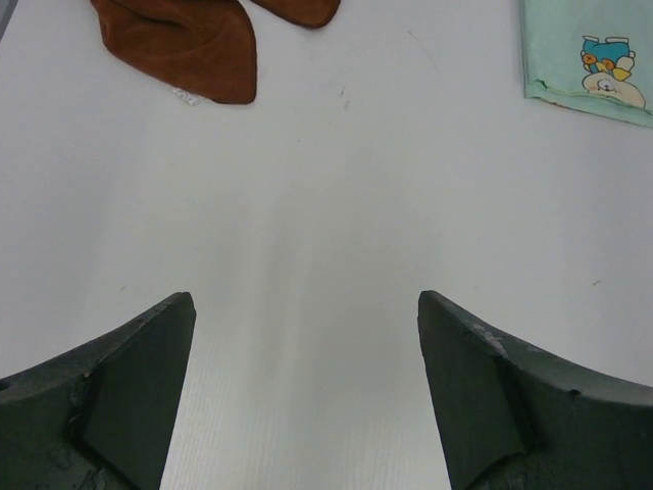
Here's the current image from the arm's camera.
* **the rust-brown towel at <185, 40> lateral side relative to the gripper:** left
* **gripper approach distance the rust-brown towel at <185, 40> (centimeters):** 34.7
